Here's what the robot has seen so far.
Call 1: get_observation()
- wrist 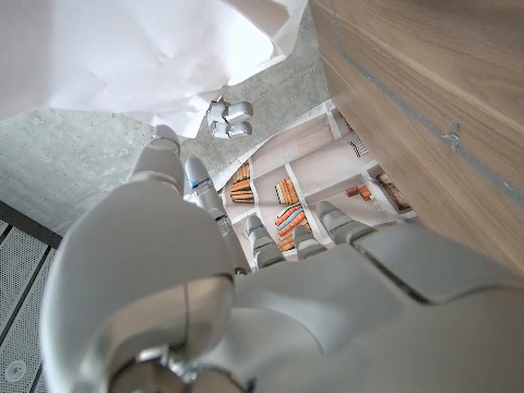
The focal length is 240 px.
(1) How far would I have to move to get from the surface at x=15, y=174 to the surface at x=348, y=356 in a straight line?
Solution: Approximately 1.431 m
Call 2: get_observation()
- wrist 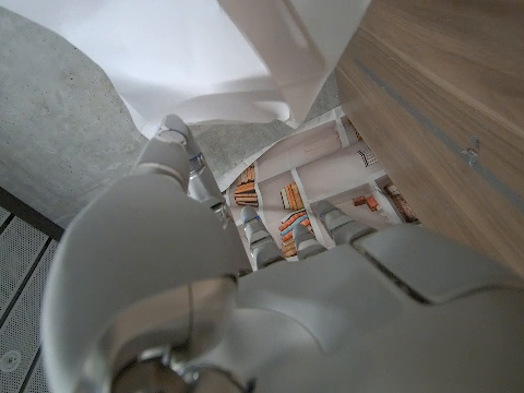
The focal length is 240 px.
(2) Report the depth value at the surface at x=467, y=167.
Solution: Approximately 0.389 m
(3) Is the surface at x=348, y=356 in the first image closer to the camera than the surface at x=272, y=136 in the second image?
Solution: Yes
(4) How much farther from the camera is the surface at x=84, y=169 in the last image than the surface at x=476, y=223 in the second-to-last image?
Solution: 0.611 m
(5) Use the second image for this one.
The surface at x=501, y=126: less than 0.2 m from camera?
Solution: No
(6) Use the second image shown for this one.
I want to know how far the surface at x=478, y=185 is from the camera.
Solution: Approximately 0.377 m
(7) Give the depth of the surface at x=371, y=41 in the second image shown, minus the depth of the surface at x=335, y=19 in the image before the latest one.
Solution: -0.088 m
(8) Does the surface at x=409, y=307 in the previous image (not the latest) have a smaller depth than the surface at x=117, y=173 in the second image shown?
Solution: Yes
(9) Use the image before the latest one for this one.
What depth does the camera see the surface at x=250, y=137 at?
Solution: Approximately 1.049 m
